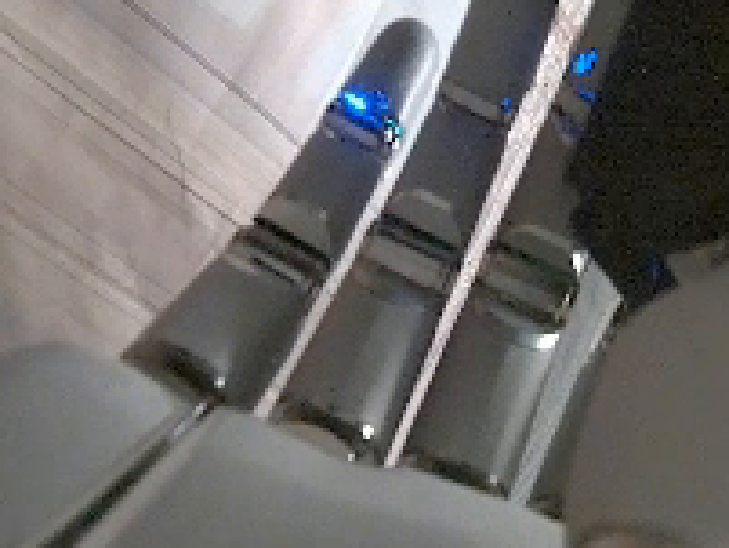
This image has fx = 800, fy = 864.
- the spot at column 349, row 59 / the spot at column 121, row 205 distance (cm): 14
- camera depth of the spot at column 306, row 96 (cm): 46
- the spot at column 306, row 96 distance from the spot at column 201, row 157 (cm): 7
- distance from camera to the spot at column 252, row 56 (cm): 44
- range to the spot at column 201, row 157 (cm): 44
